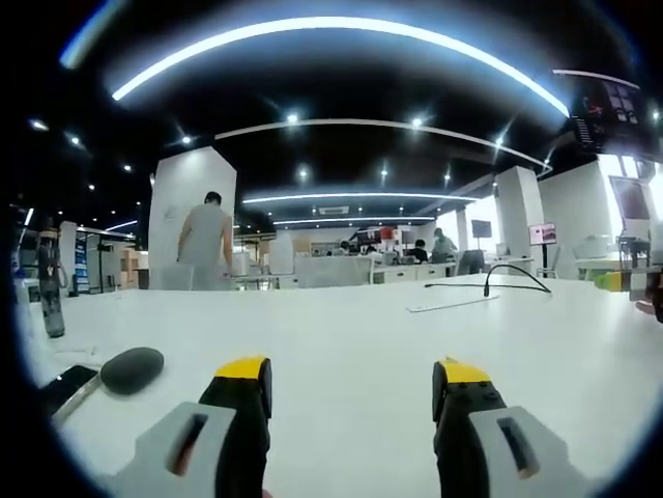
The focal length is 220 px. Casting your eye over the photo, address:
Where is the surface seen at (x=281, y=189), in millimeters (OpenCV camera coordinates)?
(-1636, -1630, 5053)

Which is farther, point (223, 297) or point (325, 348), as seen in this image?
point (223, 297)

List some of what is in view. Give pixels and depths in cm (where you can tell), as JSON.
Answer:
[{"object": "dark bottle", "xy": [50, 282]}, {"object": "flat strip", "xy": [449, 305], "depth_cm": 51.9}, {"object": "phone", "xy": [64, 386]}]

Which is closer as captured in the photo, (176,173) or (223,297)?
(223,297)

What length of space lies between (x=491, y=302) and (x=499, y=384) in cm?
40.3

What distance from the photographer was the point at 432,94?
2.062 meters

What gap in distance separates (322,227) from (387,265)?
3012mm

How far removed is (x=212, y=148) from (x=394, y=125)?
2.463 m

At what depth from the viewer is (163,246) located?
6.878 ft

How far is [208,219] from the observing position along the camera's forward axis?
179.5 cm

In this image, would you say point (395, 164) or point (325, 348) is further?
point (395, 164)

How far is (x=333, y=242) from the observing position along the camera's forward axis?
6.023m

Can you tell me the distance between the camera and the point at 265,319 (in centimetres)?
50.8

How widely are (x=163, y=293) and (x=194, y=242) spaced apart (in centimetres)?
97.2

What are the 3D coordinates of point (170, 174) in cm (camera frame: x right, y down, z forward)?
(-242.9, -110.6, 210.7)

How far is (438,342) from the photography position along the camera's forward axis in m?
0.302

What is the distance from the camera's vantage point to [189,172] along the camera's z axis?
2.156m

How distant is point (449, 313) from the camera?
450 millimetres
